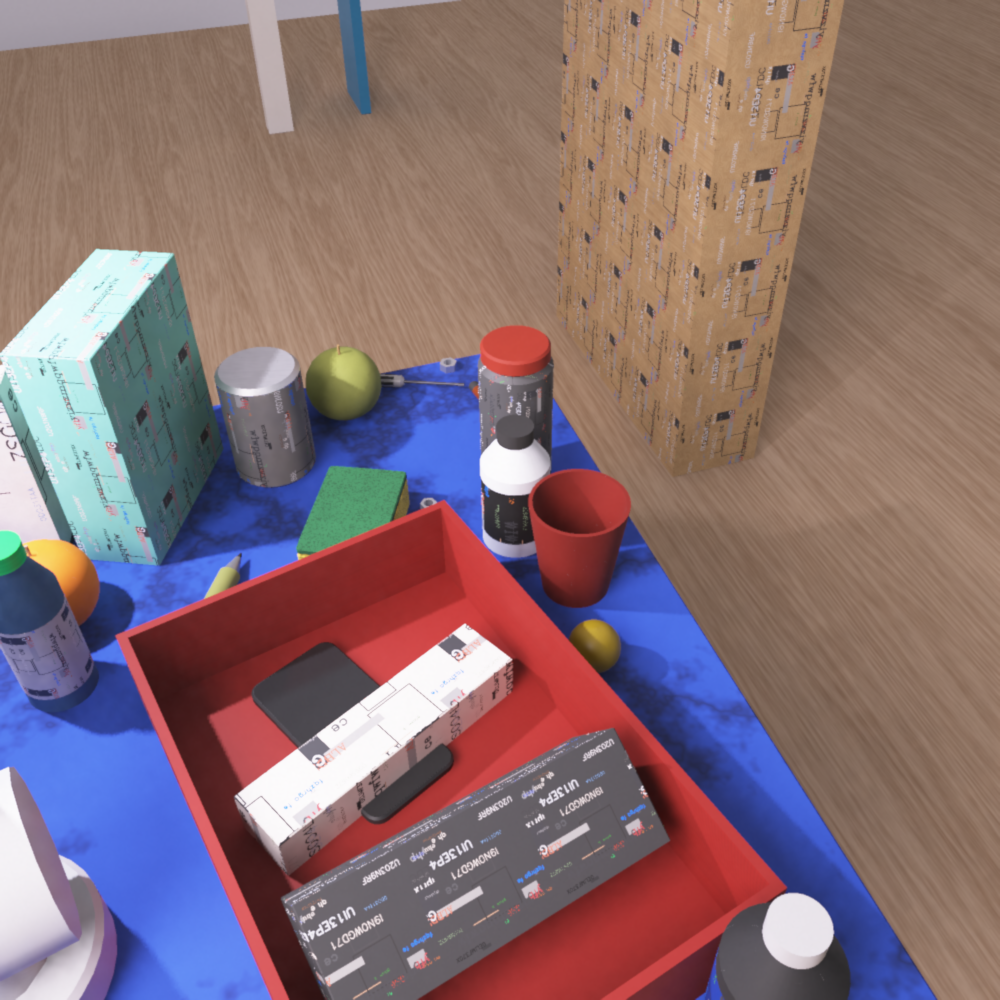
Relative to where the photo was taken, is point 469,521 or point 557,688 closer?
point 557,688

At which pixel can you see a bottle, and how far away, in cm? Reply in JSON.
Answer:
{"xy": [511, 486], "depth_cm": 79.1}

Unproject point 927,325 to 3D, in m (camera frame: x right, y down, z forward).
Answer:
(1.088, -0.444, 2.535)

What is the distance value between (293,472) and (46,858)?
43.6 centimetres

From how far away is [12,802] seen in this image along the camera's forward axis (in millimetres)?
510

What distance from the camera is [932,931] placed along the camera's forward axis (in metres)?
1.371

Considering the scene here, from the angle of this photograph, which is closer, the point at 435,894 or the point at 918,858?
the point at 435,894

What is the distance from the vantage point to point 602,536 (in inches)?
28.94

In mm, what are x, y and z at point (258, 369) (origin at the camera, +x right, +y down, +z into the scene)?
(-210, -113, 866)

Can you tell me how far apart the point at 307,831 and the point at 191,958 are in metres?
0.096

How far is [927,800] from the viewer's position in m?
1.522

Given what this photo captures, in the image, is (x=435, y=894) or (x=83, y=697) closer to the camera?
(x=435, y=894)

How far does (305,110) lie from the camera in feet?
12.217

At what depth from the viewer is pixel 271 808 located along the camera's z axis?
0.622m

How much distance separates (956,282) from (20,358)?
258.1 centimetres

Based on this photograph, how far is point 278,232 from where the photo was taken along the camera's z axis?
297.9 centimetres

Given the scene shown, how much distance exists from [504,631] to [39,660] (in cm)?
33.1

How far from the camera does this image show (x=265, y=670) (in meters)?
0.752
